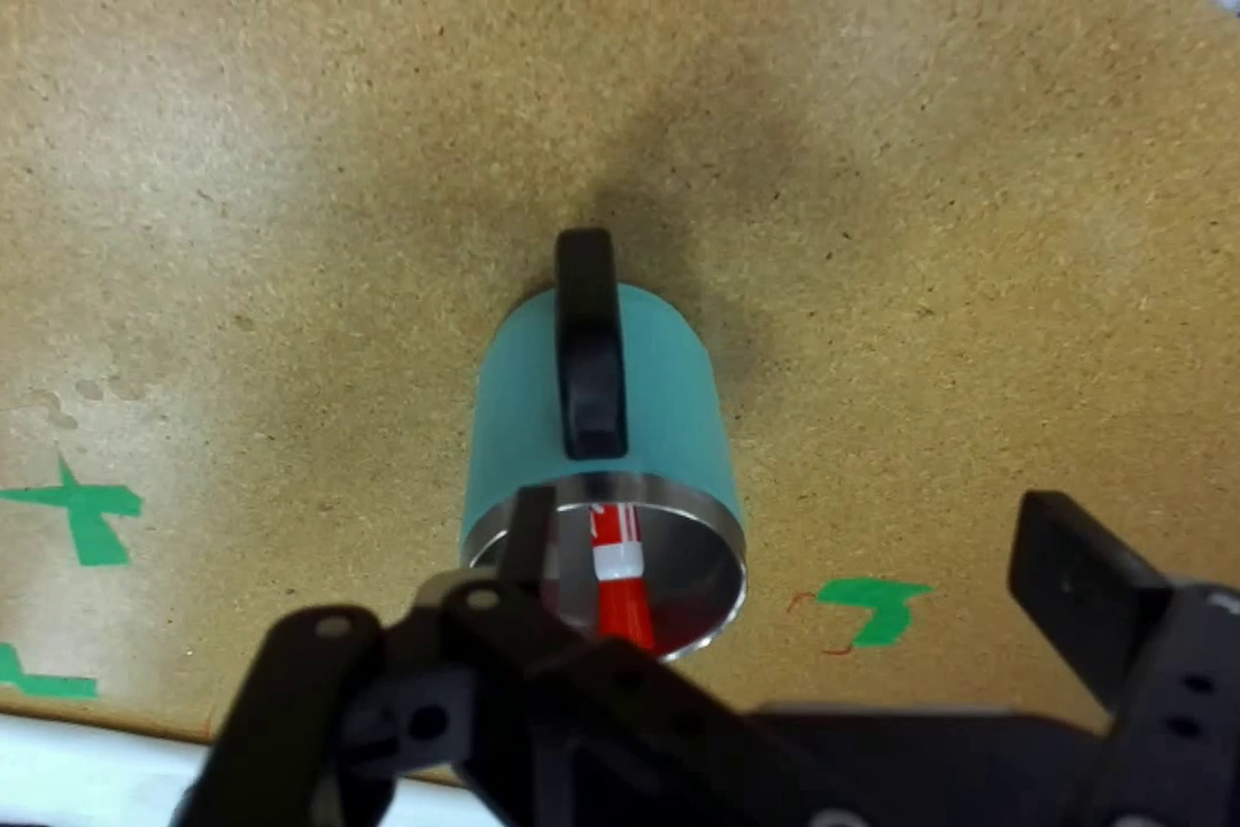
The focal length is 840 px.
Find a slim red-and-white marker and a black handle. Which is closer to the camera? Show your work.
Slim red-and-white marker: pixel (615, 572), depth ≈ 27.6 cm
Black handle: pixel (590, 334), depth ≈ 21.6 cm
Depths: 21.6 < 27.6
Closer: black handle
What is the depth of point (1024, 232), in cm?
30.3
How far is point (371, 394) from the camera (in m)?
0.34
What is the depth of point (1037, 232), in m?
0.30
